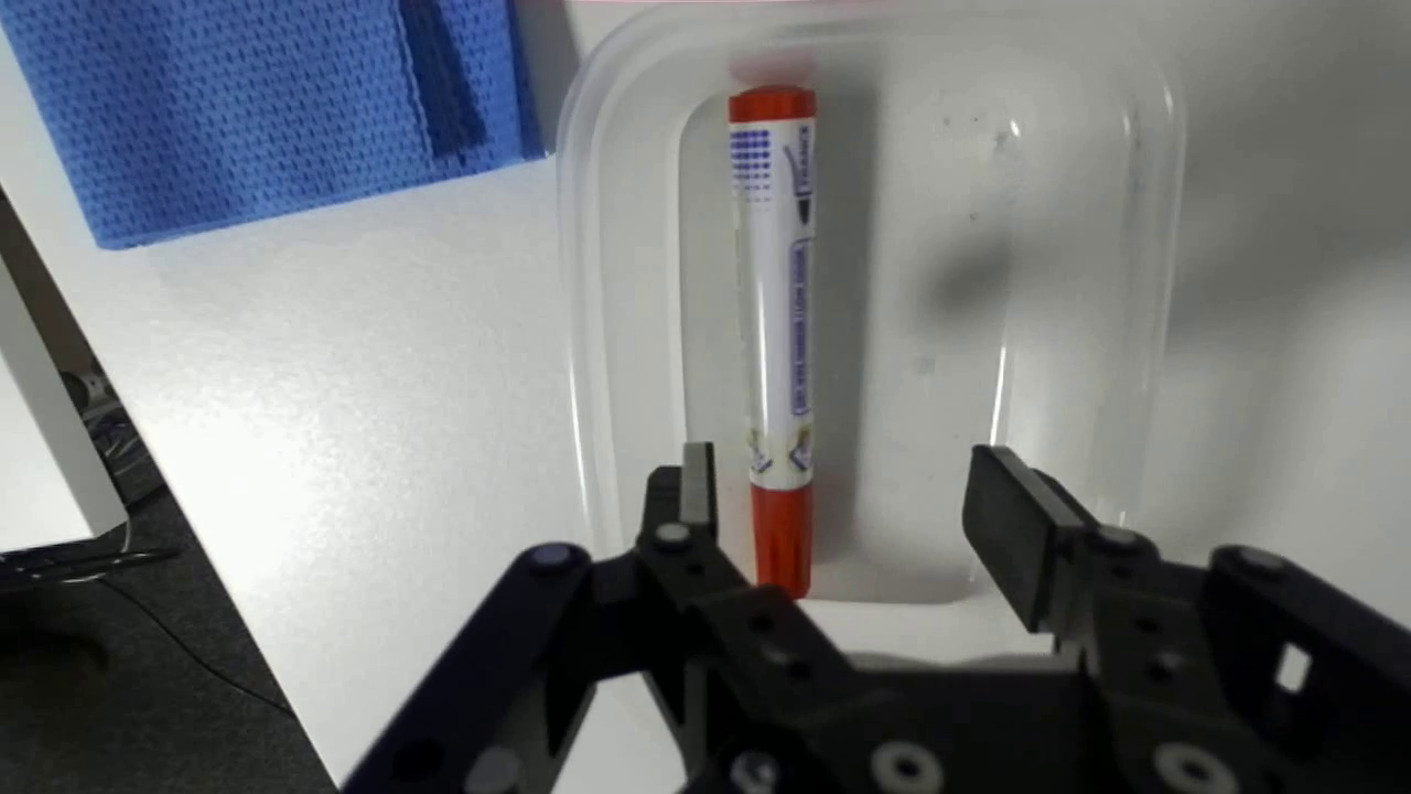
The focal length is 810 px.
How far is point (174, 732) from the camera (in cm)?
152.8
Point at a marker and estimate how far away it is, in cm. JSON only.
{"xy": [772, 111], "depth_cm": 18.0}
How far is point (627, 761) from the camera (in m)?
0.277
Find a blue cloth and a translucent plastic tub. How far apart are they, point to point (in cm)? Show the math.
Blue cloth: pixel (237, 111), depth: about 20.8 cm
Translucent plastic tub: pixel (1001, 128), depth: about 19.6 cm
Offset in the image plane: about 19.2 cm
Depth offset = 20.8 - 19.6 = 1.2 cm
Total distance = sqrt(offset in the image plane^2 + depth offset^2) = sqrt(19.2^2 + 1.2^2) = 19.2 cm
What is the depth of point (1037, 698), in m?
0.095
